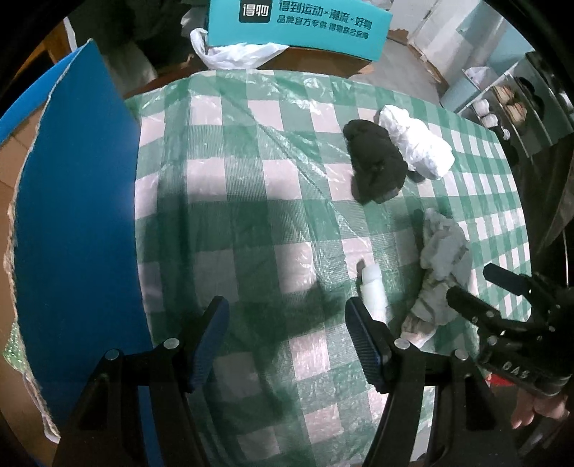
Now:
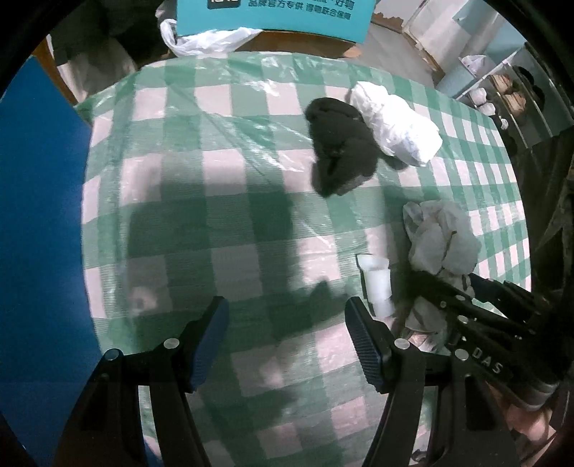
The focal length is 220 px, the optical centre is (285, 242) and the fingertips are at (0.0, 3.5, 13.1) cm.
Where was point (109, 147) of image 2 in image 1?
[166, 147]
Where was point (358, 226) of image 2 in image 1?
[388, 229]
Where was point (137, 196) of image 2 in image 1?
[203, 195]
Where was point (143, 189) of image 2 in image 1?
[209, 189]
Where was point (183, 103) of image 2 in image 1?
[238, 113]
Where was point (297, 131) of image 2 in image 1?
[338, 147]
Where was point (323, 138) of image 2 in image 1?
[362, 156]
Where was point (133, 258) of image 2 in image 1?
[200, 252]
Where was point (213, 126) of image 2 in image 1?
[269, 138]
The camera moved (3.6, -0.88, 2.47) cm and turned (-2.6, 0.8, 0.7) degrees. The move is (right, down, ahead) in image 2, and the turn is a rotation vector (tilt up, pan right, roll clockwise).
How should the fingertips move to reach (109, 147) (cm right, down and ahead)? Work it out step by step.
In image 1: (166, 147)
Lens distortion: too large to triangulate
Depth ~ 11.7 cm
Right of the camera ~ -13.6 cm
Down from the camera ~ -7.3 cm
From the fingertips = (right, down, depth) - fingertips = (-13.6, -7.3, 11.7) - (0.0, 3.5, 13.1) = (-13.6, -10.8, -1.4) cm
Between the fingers? no
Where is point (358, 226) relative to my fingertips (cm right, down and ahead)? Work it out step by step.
In image 1: (388, 229)
Lens distortion: too large to triangulate
Depth ~ 16.8 cm
Right of the camera ~ 5.8 cm
Down from the camera ~ -1.3 cm
From the fingertips = (right, down, depth) - fingertips = (5.8, -1.3, 16.8) - (0.0, 3.5, 13.1) = (5.8, -4.8, 3.7) cm
Between the fingers? no
